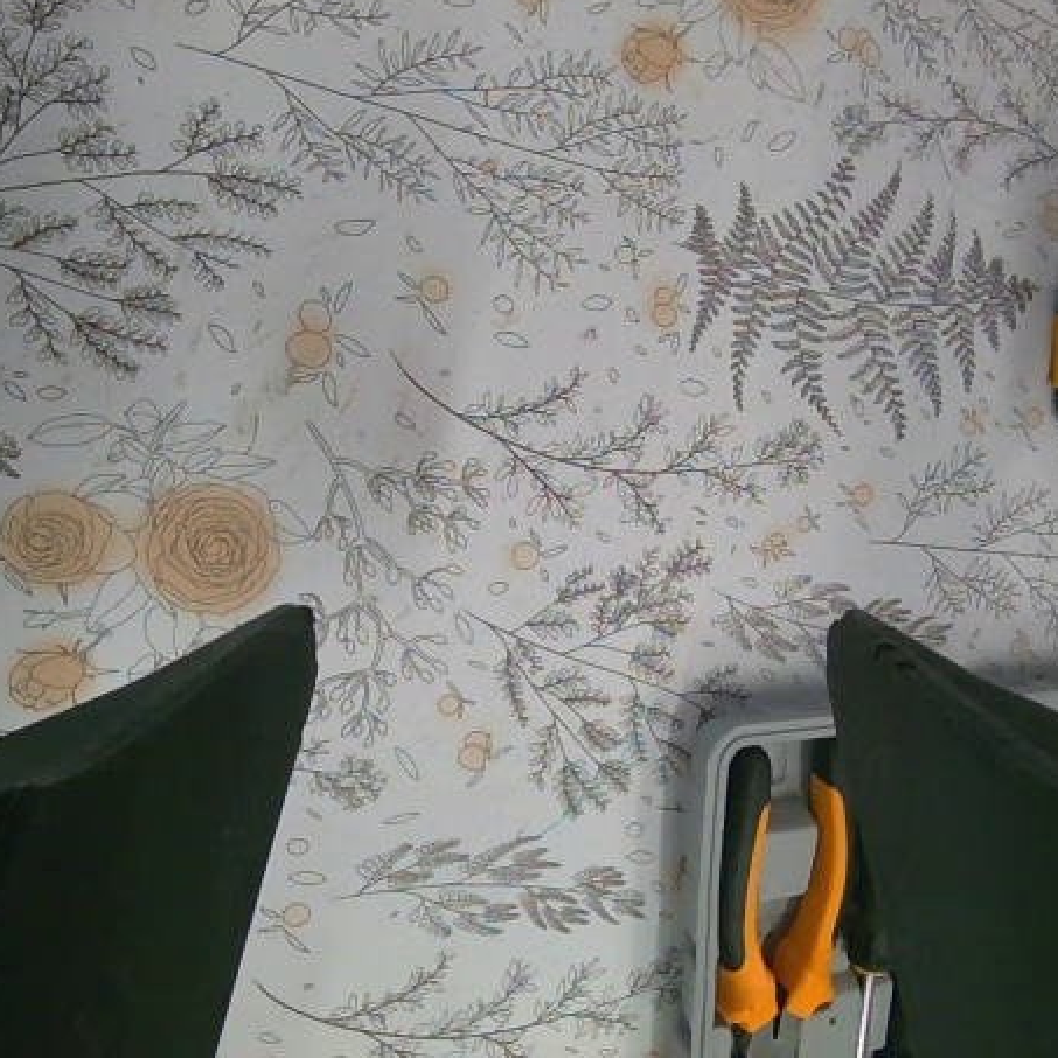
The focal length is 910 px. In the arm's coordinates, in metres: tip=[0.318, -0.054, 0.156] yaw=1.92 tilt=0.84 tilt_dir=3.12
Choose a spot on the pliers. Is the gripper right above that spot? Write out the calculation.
Pliers: at (762, 1000)
Going straight down, the gripper lands at: (400, 521)
Offset right in the picture ≈ 0.121 m
Offset up in the picture ≈ -0.177 m
Picture right, in the arm's axes = (cos(yaw), sin(yaw)) = (cos(1.92), sin(1.92)) = (-0.342, 0.940)
Picture up, in the arm's axes = (-sin(yaw), cos(yaw)) = (-0.940, -0.342)
Move = offset right × picture right + offset up × picture up = 0.121 × (-0.342, 0.940) + (-0.177) × (-0.940, -0.342) = (0.125, 0.174) m
Goal = tip + move = (0.318, -0.054) + (0.125, 0.174) = (0.443, 0.120) m
Distance to move = √(0.125² + 0.174²) = 0.214 m
Lined up (within 0.02 m)? 0.214 ≥ 0.02, so no
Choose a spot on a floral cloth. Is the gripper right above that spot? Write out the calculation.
Floral cloth: at (550, 309)
Going straight down, the gripper lands at: (400, 521)
Offset right in the picture ≈ 0.049 m
Offset up in the picture ≈ 0.067 m
Picture right, in the arm's axes = (cos(yaw), sin(yaw)) = (cos(1.92), sin(1.92)) = (-0.342, 0.940)
Picture up, in the arm's axes = (-sin(yaw), cos(yaw)) = (-0.940, -0.342)
Move = offset right × picture right + offset up × picture up = 0.049 × (-0.342, 0.940) + 0.067 × (-0.940, -0.342) = (-0.080, 0.023) m
Goal = tip + move = (0.318, -0.054) + (-0.080, 0.023) = (0.238, -0.031) m
Distance to move = √((-0.080)² + 0.023²) = 0.083 m
Lined up (within 0.02 m)? 0.083 ≥ 0.02, so no
